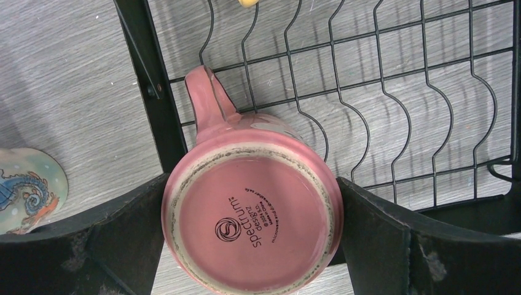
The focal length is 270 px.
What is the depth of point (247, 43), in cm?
23.4
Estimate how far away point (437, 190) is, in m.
0.259
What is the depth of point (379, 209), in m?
0.095
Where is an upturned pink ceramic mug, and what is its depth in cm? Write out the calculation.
Position in the image: (252, 228)
Opposite edges: (172, 172), (342, 204)
Size in pixels = √((342 - 172)² + (204 - 172)²) = 173 px
Real size ≈ 8.0 cm
Depth = focal length · real size / size in pixels = 270 · 8.0 / 173 = 12.5 cm
